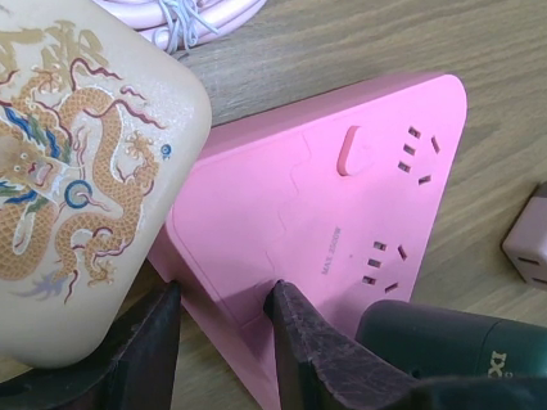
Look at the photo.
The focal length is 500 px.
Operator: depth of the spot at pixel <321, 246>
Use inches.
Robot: 6.3 inches
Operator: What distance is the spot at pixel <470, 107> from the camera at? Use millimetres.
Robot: 243 millimetres
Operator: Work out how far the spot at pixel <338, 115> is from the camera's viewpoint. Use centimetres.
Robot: 15.6 centimetres
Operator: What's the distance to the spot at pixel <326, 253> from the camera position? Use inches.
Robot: 6.3 inches
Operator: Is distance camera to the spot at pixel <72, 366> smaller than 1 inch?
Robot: no
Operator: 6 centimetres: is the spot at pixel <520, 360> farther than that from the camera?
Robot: yes
